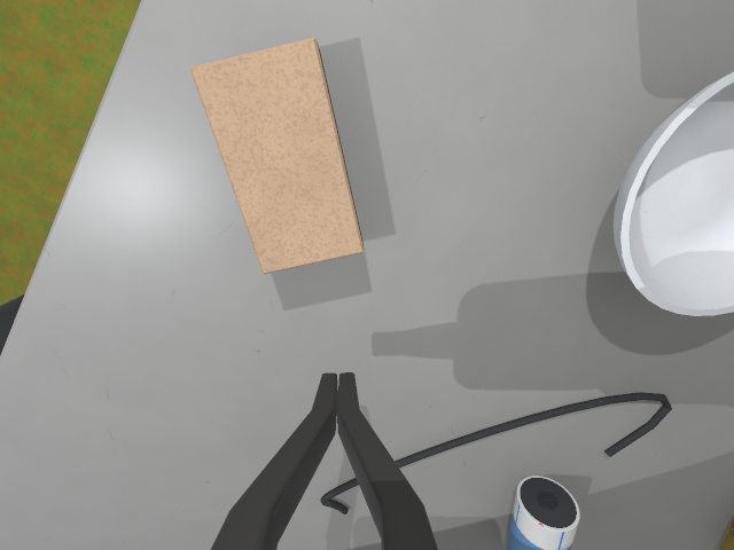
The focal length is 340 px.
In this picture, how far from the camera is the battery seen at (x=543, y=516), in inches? 7.6 inches
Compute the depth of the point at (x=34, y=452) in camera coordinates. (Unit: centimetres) 18.8 centimetres
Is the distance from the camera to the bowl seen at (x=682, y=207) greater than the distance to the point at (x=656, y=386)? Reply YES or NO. NO
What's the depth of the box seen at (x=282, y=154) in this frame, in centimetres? 11.8 centimetres
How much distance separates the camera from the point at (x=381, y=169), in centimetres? 14.1 centimetres
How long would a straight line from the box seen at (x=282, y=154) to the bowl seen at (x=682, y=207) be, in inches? 6.7 inches
